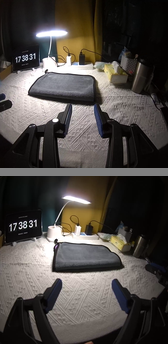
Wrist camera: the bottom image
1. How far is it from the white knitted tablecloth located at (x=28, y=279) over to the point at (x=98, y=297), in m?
About 0.229 m.
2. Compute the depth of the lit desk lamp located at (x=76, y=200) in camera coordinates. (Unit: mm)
About 276 mm.
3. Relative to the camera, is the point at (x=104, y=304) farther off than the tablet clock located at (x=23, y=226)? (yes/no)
No.
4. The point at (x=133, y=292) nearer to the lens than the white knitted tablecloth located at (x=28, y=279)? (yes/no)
No.
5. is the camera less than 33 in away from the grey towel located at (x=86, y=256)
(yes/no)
Yes.
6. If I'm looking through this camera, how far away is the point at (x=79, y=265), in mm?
About 287 mm.
